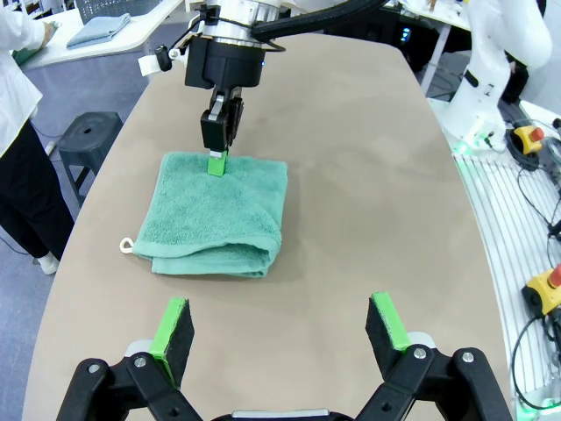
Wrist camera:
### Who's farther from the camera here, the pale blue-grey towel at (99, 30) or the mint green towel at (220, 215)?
The pale blue-grey towel

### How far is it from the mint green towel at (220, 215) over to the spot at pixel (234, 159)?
Roughly 9.7 cm

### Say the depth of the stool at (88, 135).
Roughly 117.0 cm

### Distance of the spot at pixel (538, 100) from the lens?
Roughly 204.1 cm

